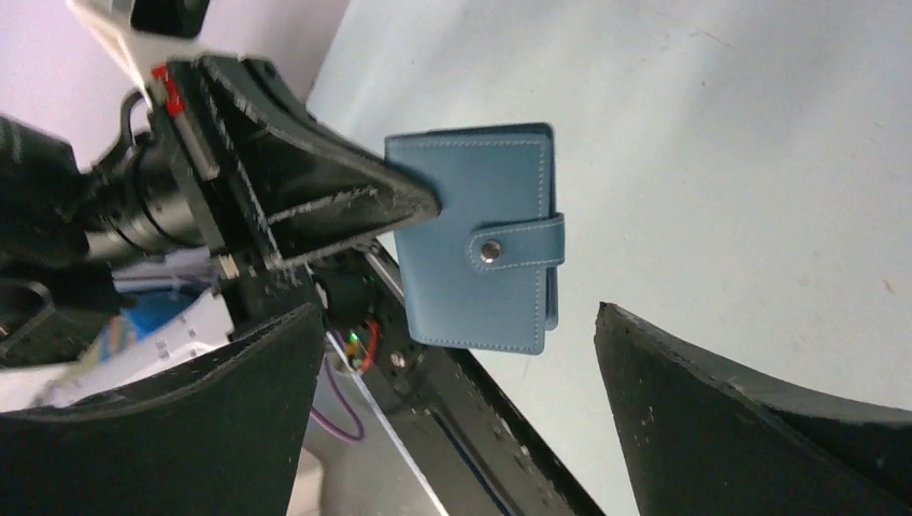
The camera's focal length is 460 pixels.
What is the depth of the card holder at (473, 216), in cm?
22.4
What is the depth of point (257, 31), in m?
0.556
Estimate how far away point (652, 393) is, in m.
0.105
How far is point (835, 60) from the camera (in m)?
0.266
